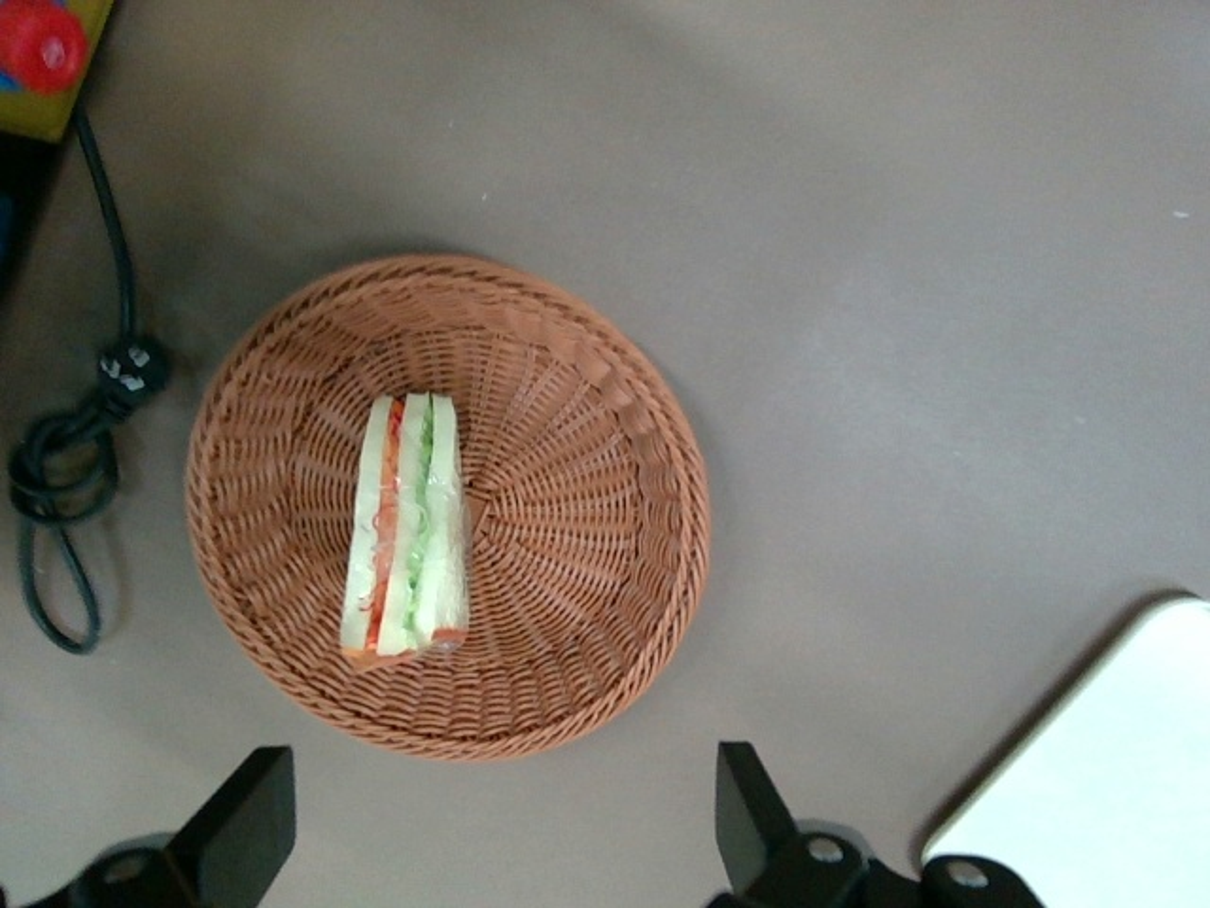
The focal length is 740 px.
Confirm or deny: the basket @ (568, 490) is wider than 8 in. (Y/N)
Y
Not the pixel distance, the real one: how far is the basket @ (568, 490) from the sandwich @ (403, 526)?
4.0 in
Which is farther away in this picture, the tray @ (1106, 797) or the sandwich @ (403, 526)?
the tray
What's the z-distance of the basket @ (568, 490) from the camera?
17.1 in
